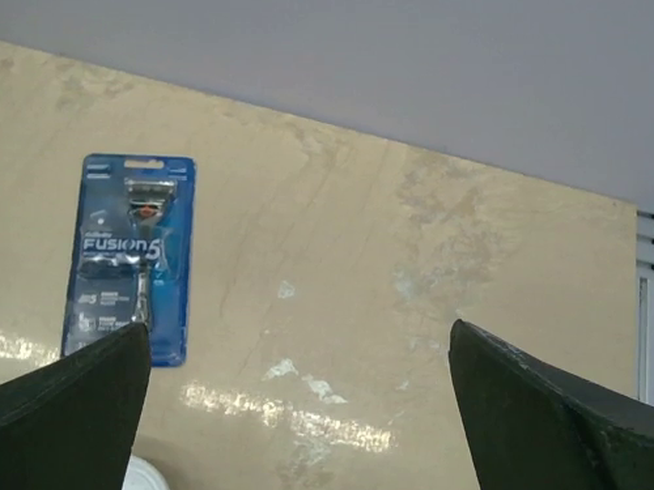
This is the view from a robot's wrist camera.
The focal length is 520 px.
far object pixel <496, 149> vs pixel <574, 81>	Pixel <496, 149>.
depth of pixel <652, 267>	55.6 cm.
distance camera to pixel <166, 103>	50.9 cm.
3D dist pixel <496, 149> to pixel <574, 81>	11.0 cm.
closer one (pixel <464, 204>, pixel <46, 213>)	Pixel <46, 213>.
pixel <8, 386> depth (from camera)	9.2 cm.
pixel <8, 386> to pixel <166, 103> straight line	46.0 cm.
